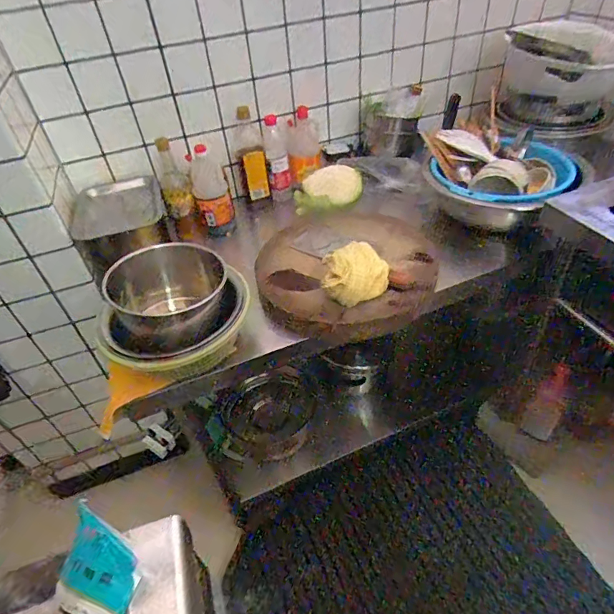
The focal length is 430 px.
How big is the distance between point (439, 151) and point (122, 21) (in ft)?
2.627

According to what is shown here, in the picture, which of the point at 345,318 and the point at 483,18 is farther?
the point at 483,18

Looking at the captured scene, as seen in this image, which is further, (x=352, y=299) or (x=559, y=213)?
(x=559, y=213)

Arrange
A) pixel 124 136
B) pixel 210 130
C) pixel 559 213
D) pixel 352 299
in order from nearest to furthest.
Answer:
pixel 352 299 < pixel 559 213 < pixel 124 136 < pixel 210 130

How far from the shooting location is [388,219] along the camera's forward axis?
104.1 centimetres

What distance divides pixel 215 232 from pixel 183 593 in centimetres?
83.9

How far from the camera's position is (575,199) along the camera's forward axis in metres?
0.907

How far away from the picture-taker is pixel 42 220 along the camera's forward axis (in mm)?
913

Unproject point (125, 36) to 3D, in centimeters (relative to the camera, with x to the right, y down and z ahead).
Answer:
(-40.0, -59.6, 94.3)

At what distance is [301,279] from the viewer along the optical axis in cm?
87.7

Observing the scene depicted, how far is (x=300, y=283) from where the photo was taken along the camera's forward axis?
2.868 ft

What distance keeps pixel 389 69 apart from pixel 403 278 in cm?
68.3

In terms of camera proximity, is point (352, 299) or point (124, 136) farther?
point (124, 136)

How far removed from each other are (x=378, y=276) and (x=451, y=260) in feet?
1.031

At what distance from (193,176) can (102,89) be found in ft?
0.871

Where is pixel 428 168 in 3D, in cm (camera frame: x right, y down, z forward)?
(30.2, -34.4, 106.3)

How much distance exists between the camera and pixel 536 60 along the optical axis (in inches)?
42.78

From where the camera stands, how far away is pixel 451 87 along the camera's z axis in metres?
1.398

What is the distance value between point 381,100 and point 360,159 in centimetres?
17.6

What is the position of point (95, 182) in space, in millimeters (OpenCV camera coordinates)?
(-554, -325, 1121)

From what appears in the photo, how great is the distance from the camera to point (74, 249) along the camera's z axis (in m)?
0.979

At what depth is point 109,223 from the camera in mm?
1196

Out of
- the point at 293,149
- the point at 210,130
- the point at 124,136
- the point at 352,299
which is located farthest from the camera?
the point at 293,149
